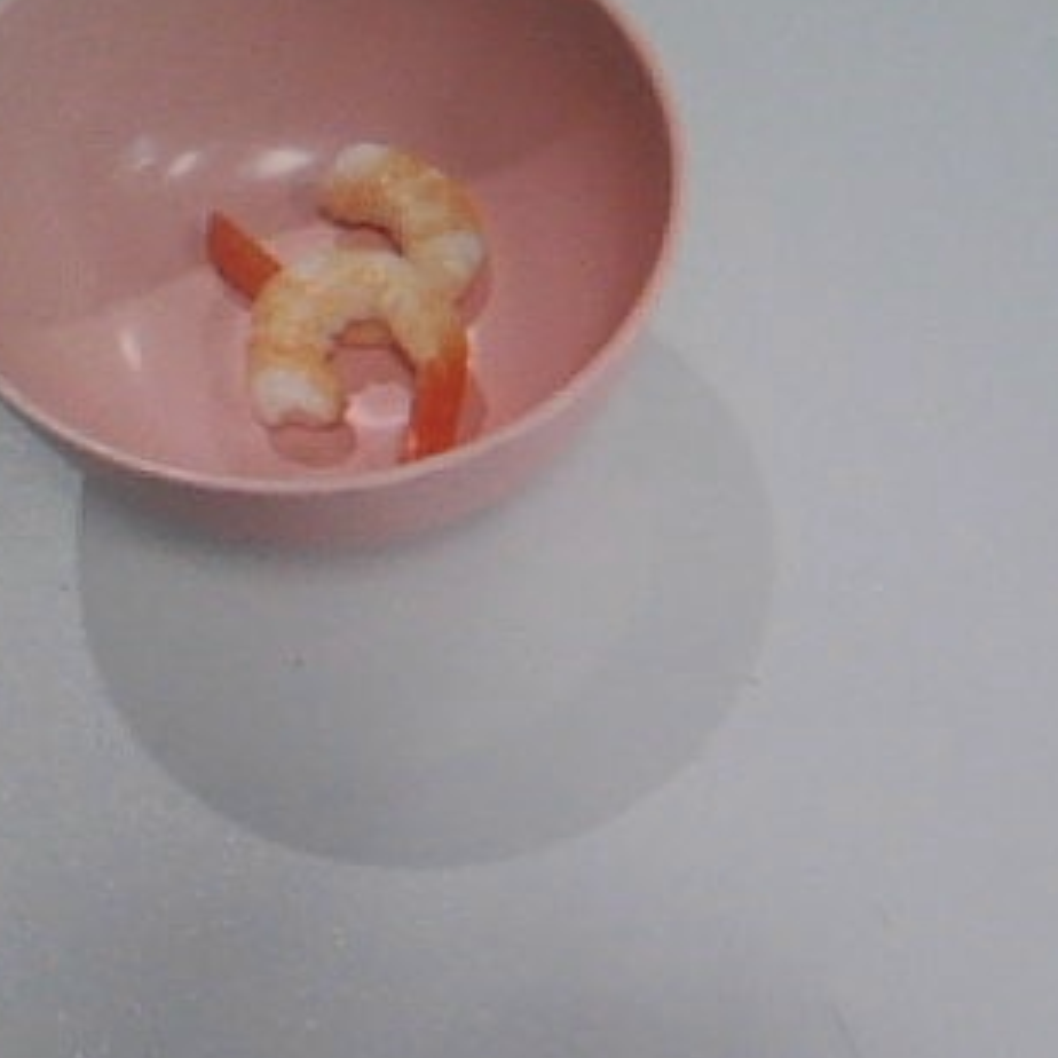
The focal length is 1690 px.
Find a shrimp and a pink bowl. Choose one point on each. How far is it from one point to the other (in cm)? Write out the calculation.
Shrimp: at (376, 183), depth: about 34.6 cm
Pink bowl: at (125, 97), depth: about 32.9 cm
Gap in the image plane: about 4.7 cm
Depth gap = 34.6 - 32.9 = 1.7 cm
Straight-line distance = sqrt(gap in the image plane^2 + depth gap^2) = sqrt(4.7^2 + 1.7^2) = 5.0 cm
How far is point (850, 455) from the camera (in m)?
0.352
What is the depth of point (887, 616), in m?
0.338
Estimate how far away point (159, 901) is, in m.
0.307
